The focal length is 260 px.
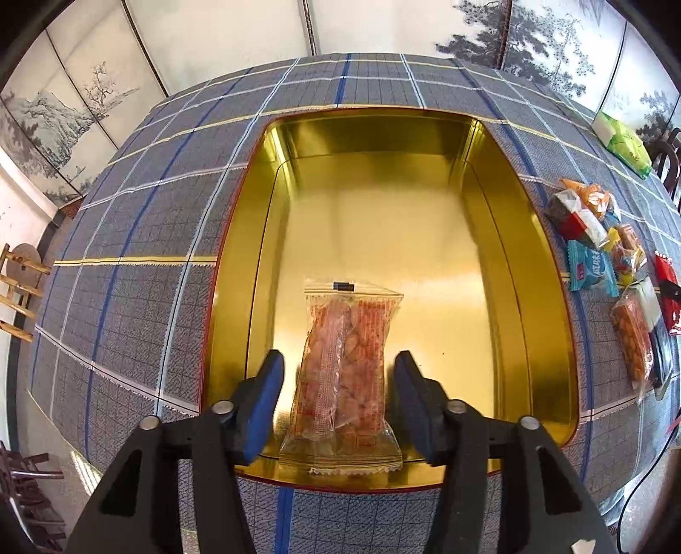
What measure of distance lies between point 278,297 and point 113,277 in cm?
19.0

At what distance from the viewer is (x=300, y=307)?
0.159 m

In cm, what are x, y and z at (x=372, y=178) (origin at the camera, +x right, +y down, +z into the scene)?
(2.7, -8.9, 19.7)

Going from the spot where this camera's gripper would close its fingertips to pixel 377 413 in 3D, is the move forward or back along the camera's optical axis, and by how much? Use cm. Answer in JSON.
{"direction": "back", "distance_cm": 2.1}

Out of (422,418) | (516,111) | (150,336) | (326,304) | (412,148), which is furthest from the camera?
(516,111)

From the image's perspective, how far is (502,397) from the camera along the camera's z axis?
12.4 cm

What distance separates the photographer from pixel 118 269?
19.4 centimetres

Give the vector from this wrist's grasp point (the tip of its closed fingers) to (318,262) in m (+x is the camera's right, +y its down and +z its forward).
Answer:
(-0.013, -0.052, 0.040)

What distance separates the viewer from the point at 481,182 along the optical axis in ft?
0.600

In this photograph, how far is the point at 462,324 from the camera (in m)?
0.146

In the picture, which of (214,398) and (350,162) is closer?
(214,398)

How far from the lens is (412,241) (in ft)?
0.562

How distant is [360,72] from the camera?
0.307 metres

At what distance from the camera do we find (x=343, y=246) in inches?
6.85

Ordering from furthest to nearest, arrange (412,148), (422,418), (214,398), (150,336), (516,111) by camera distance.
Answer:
(516,111) → (412,148) → (150,336) → (214,398) → (422,418)

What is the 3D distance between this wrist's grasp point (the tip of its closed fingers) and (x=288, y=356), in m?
0.034

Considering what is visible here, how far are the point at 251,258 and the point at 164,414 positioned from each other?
0.416ft

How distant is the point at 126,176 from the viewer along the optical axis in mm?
270

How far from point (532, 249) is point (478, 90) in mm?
336

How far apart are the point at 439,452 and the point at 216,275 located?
0.383 ft

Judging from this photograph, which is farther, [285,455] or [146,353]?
[146,353]

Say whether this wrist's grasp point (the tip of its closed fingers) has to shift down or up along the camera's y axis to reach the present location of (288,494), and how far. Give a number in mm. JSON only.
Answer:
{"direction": "down", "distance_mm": 82}

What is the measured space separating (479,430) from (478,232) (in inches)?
5.89

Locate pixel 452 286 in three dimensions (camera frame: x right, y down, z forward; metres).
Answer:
(0.072, -0.002, 0.156)

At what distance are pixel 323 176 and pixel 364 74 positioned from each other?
0.865 ft

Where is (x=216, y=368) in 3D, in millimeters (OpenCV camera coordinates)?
(-56, 36, 106)

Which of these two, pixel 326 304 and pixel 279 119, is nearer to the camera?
pixel 326 304
